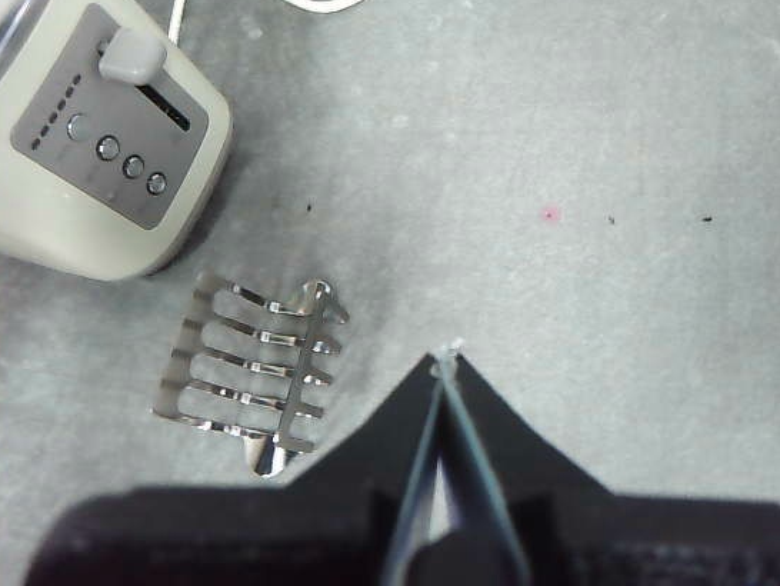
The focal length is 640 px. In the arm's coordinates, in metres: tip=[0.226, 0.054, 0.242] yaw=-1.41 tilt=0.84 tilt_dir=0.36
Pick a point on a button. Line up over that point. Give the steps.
Button: pixel (133, 165)
Going straight down, the gripper lands at: (542, 475)
Gap right in the image ≈ -0.207 m
Gap up in the image ≈ 0.153 m
Image right, in the arm's axes = (cos(yaw), sin(yaw)) = (cos(-1.41), sin(-1.41)) = (0.160, -0.987)
Image up, in the arm's axes = (-sin(yaw), cos(yaw)) = (0.987, 0.160)
Move = gap right × image right + gap up × image up = -0.207 × (0.160, -0.987) + 0.153 × (0.987, 0.160) = (0.118, 0.229) m
Target = tip + move = (0.226, 0.054) + (0.118, 0.229) = (0.344, 0.283) m
Distance to move = √(0.118² + 0.229²) = 0.258 m
Lined up to begin with (within 0.02 m)? 0.258 ≥ 0.02, so no
